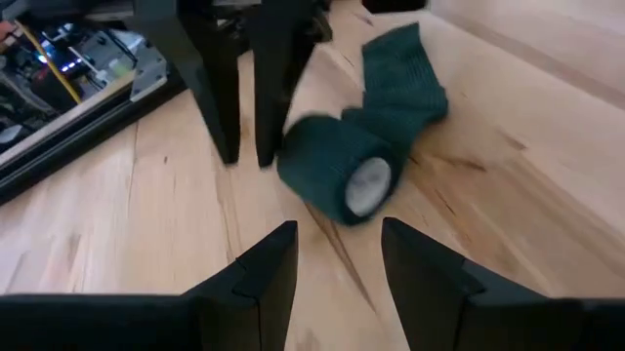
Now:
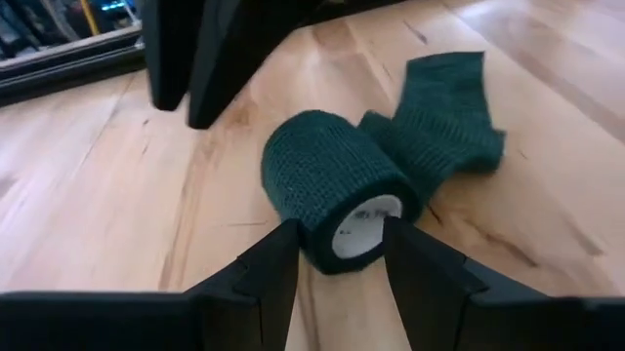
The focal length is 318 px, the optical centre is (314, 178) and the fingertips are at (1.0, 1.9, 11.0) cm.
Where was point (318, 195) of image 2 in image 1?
[325, 177]
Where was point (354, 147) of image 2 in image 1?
[342, 135]
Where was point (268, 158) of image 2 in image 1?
[282, 161]
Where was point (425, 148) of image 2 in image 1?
[394, 116]
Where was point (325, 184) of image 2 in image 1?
[328, 168]
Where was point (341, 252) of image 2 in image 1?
[354, 209]
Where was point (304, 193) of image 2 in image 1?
[314, 178]
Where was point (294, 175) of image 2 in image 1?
[303, 168]
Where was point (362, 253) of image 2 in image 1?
[371, 206]
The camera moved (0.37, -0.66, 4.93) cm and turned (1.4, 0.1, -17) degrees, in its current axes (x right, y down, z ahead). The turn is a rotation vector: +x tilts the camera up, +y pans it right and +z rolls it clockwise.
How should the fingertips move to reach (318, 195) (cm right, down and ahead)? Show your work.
Same point in image 1: (325, 177)
Lens distortion: small
Without the rotation = (325, 177) rotated by (-1.4, -0.1, 17) degrees = (323, 188)
Shift in y = 188 - 195 = -7 px, too small to triangulate
Depth by eye ≈ 11.0 cm
Right of the camera = (x - centre x) × depth / focal length = (318 - 314) × 11.0 / 318 = 0.1 cm
Down from the camera = (y - centre y) × depth / focal length = (195 - 178) × 11.0 / 318 = 0.6 cm
From the fingertips = (right, down, depth) - fingertips = (0.1, 0.6, 11.0) - (1.0, 1.9, 11.0) = (-0.9, -1.3, 0.0) cm
Would closing now pinch that exact spot? maybe
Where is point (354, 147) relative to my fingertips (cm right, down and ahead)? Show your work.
Same point in image 1: (342, 135)
Lens distortion: small
Without the rotation = (342, 135) rotated by (-1.4, -0.1, 17) degrees = (352, 153)
Shift in y = 153 - 147 = 6 px, too small to triangulate
Depth by eye ≈ 12.1 cm
Right of the camera = (x - centre x) × depth / focal length = (354 - 314) × 12.1 / 318 = 1.5 cm
Down from the camera = (y - centre y) × depth / focal length = (147 - 178) × 12.1 / 318 = -1.2 cm
From the fingertips = (right, down, depth) - fingertips = (1.5, -1.2, 12.1) - (1.0, 1.9, 11.0) = (0.5, -3.1, 1.1) cm
Would closing now pinch that exact spot? no
